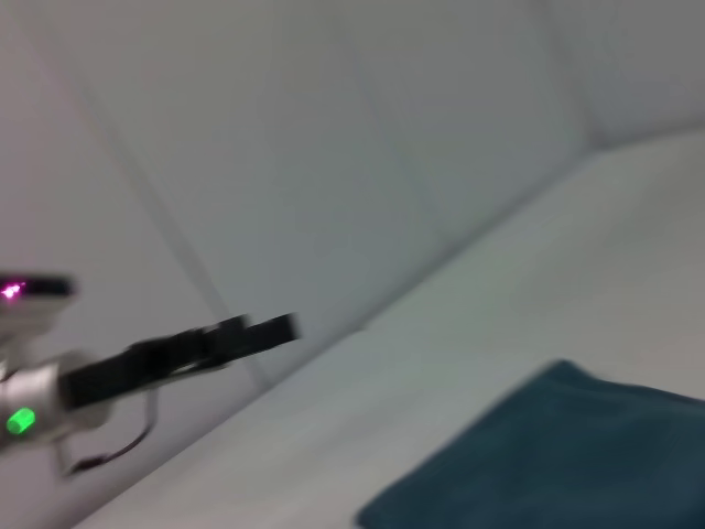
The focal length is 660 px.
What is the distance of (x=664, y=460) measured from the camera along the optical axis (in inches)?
16.98

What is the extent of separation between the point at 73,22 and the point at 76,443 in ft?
1.703

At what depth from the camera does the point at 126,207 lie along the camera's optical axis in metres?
0.861

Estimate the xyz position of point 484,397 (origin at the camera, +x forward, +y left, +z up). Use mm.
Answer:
(625, -117, -122)

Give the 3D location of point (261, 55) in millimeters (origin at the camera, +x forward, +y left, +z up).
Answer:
(943, 136, 297)

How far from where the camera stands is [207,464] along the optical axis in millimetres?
794

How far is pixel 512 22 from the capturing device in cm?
116.2

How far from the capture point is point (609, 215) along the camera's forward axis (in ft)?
2.963

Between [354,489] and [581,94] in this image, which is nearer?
[354,489]

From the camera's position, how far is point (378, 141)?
1.036 meters

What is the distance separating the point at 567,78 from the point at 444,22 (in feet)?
0.894

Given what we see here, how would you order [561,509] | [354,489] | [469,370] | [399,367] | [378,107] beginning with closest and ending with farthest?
[561,509], [354,489], [469,370], [399,367], [378,107]

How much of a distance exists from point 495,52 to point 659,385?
0.775 metres

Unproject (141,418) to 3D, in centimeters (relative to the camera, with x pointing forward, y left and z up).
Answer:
(88.1, 28.4, -19.8)

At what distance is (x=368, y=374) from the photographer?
2.663 feet

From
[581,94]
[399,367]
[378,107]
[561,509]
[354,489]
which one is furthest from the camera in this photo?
[581,94]

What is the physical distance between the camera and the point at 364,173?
3.363 ft

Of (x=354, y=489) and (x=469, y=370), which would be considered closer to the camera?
(x=354, y=489)

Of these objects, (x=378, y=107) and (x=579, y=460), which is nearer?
(x=579, y=460)

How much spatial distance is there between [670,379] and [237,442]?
0.503 meters

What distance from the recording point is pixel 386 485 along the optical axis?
563mm

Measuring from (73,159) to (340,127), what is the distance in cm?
37.7

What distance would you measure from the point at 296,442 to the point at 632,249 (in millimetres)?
436
